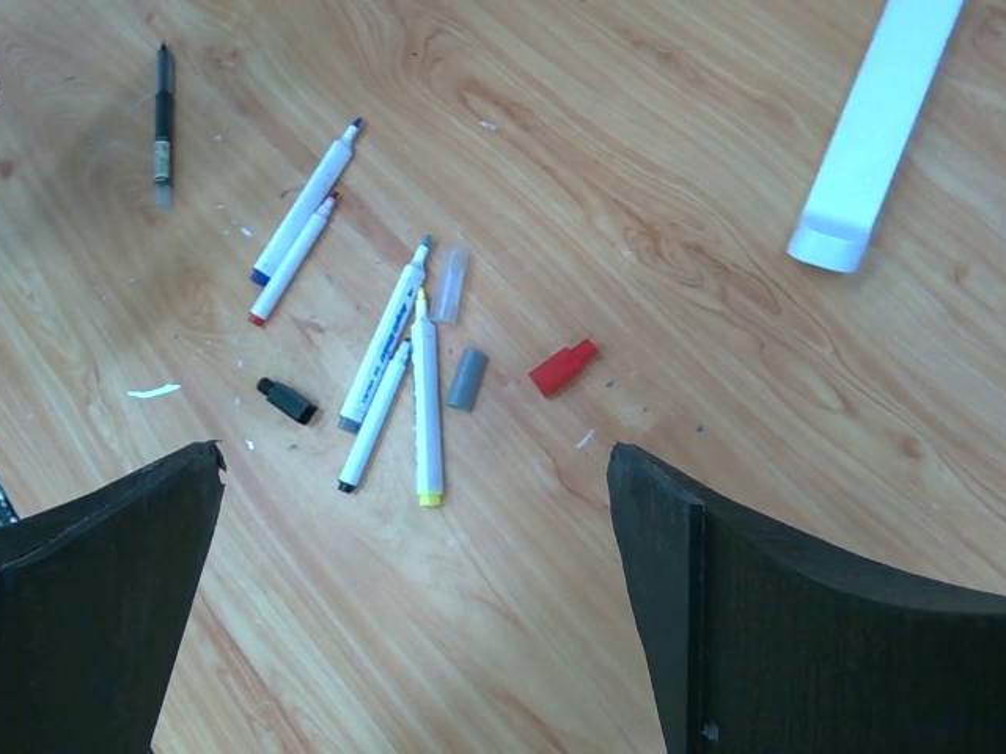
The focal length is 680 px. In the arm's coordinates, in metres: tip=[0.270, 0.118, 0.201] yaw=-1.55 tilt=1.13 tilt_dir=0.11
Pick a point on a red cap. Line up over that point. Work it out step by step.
Red cap: pixel (558, 369)
Spot straight below the gripper: (503, 510)
Error right in the picture ≈ 0.029 m
Error up in the picture ≈ 0.064 m
Picture right, in the arm's axes = (cos(yaw), sin(yaw)) = (cos(-1.55), sin(-1.55)) = (0.021, -1.000)
Picture up, in the arm's axes = (-sin(yaw), cos(yaw)) = (1.000, 0.021)
Move = error right · picture right + error up · picture up = 0.029 · (0.021, -1.000) + 0.064 · (1.000, 0.021) = (0.065, -0.028) m
Target = tip + move = (0.270, 0.118) + (0.065, -0.028) = (0.335, 0.090) m
Length of the move = √(0.065² + (-0.028)²) = 0.071 m
Lined up before moving (within 0.02 m)? 0.071 ≥ 0.02, so no
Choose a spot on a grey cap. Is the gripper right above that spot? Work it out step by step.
Grey cap: pixel (466, 384)
Spot straight below the gripper: (503, 510)
Error right in the picture ≈ -0.017 m
Error up in the picture ≈ 0.061 m
Picture right, in the arm's axes = (cos(yaw), sin(yaw)) = (cos(-1.55), sin(-1.55)) = (0.021, -1.000)
Picture up, in the arm's axes = (-sin(yaw), cos(yaw)) = (1.000, 0.021)
Move = error right · picture right + error up · picture up = -0.017 · (0.021, -1.000) + 0.061 · (1.000, 0.021) = (0.061, 0.018) m
Target = tip + move = (0.270, 0.118) + (0.061, 0.018) = (0.331, 0.136) m
Length of the move = √(0.061² + 0.018²) = 0.064 m
Lined up (within 0.02 m)? 0.064 ≥ 0.02, so no
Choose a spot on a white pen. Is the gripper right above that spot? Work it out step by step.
White pen: pixel (335, 161)
Spot straight below the gripper: (503, 510)
Error right in the picture ≈ -0.090 m
Error up in the picture ≈ 0.194 m
Picture right, in the arm's axes = (cos(yaw), sin(yaw)) = (cos(-1.55), sin(-1.55)) = (0.021, -1.000)
Picture up, in the arm's axes = (-sin(yaw), cos(yaw)) = (1.000, 0.021)
Move = error right · picture right + error up · picture up = -0.090 · (0.021, -1.000) + 0.194 · (1.000, 0.021) = (0.192, 0.094) m
Target = tip + move = (0.270, 0.118) + (0.192, 0.094) = (0.462, 0.212) m
Length of the move = √(0.192² + 0.094²) = 0.214 m
Lined up (within 0.02 m)? 0.214 ≥ 0.02, so no
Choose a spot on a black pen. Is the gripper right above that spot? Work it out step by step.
Black pen: pixel (164, 55)
Spot straight below the gripper: (503, 510)
Error right in the picture ≈ -0.214 m
Error up in the picture ≈ 0.292 m
Picture right, in the arm's axes = (cos(yaw), sin(yaw)) = (cos(-1.55), sin(-1.55)) = (0.021, -1.000)
Picture up, in the arm's axes = (-sin(yaw), cos(yaw)) = (1.000, 0.021)
Move = error right · picture right + error up · picture up = -0.214 · (0.021, -1.000) + 0.292 · (1.000, 0.021) = (0.288, 0.220) m
Target = tip + move = (0.270, 0.118) + (0.288, 0.220) = (0.558, 0.338) m
Length of the move = √(0.288² + 0.220²) = 0.362 m
Lined up (within 0.02 m)? 0.362 ≥ 0.02, so no
